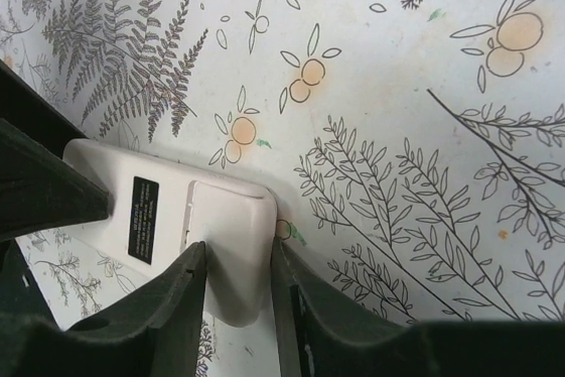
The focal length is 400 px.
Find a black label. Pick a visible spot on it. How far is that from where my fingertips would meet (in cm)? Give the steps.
Where the fingertips would meet: pixel (239, 252), depth ≈ 14.9 cm
Black label: pixel (145, 191), depth ≈ 17.2 cm
Ahead = object depth - fingertip depth = 17.2 - 14.9 = 2.3 cm
Right of the fingertips ≈ -4.1 cm
Down from the fingertips ≈ -2.3 cm
Total distance = √(ahead² + right² + down²) = √(2.3² + (-4.1)² + (-2.3)²) = 5.2 cm
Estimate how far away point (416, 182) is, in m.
0.120
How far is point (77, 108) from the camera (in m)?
0.242
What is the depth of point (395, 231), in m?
0.124
